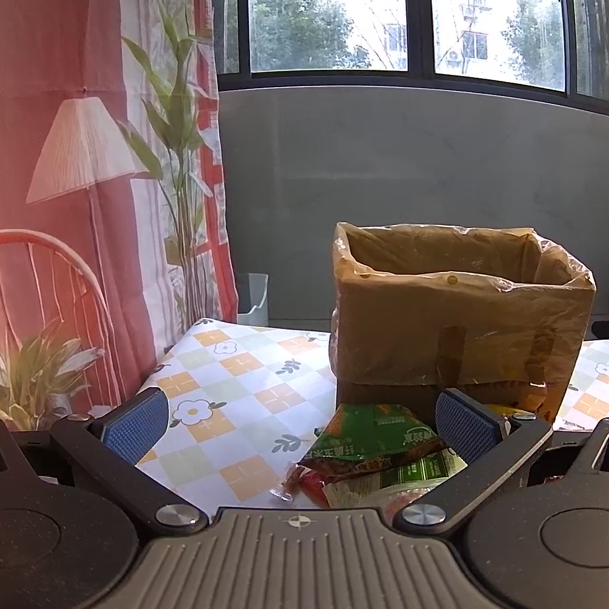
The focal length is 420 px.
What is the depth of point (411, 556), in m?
0.05
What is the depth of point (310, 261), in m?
1.71
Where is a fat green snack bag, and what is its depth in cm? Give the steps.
Pixel: (366, 438)
Opposite edges: (309, 449), (424, 424)
Apparent size = √((424 - 309)² + (449 - 424)²) = 118 px
Real size ≈ 11.0 cm
Depth = focal length · real size / apparent size = 420 · 11.0 / 118 = 39.2 cm
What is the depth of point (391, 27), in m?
1.45
